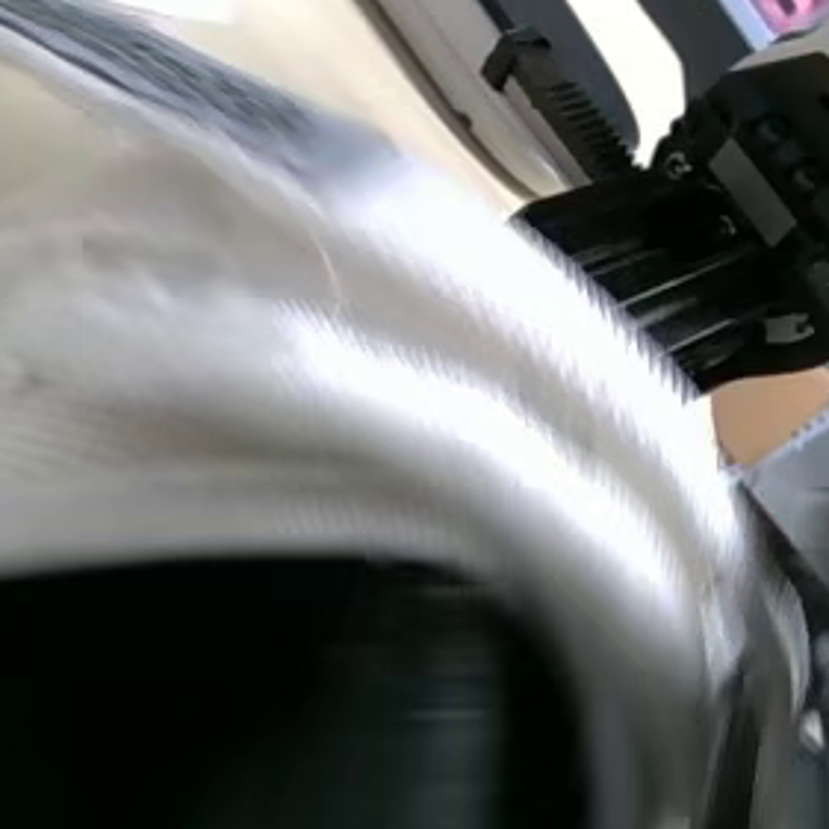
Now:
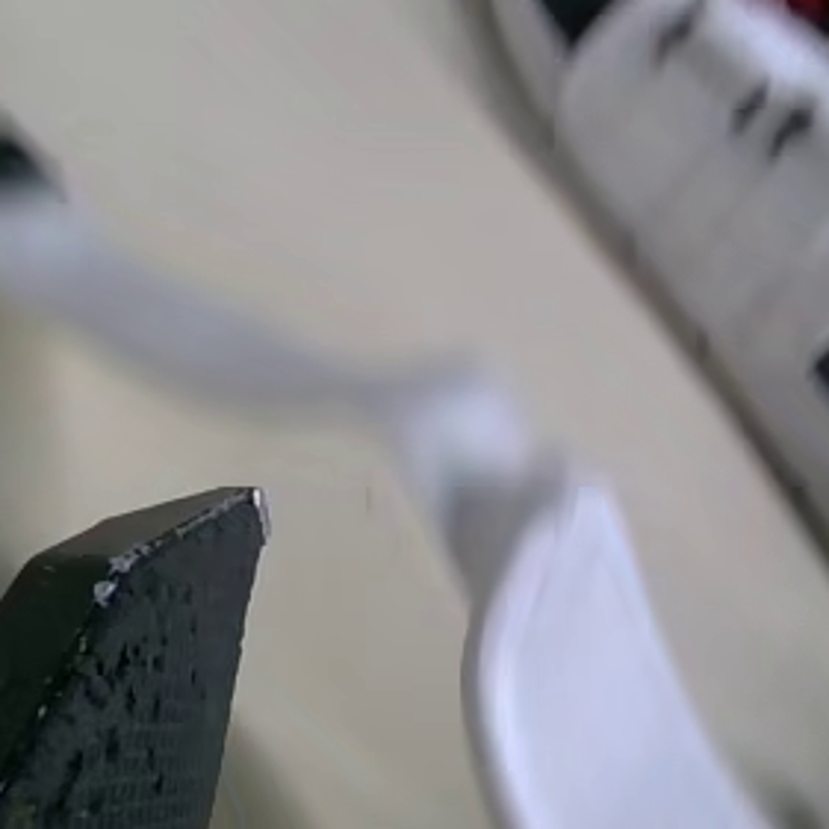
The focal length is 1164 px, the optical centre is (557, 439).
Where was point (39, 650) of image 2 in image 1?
on the gripper
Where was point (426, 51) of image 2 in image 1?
out of view
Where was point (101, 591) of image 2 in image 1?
on the gripper
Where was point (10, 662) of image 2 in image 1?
on the gripper
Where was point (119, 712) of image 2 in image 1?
on the gripper
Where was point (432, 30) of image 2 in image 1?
out of view
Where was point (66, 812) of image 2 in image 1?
on the gripper
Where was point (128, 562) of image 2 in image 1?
on the gripper
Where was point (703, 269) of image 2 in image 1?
out of view
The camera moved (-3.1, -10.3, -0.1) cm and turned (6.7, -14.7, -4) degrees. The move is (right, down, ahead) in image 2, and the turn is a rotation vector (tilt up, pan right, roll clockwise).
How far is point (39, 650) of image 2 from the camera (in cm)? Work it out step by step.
Same point in image 1: it moves with the camera, so can't triangulate
Depth ≈ 6.5 cm
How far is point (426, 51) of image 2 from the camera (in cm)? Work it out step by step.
Same point in image 1: out of view, so can't triangulate
Depth ≈ 29.8 cm
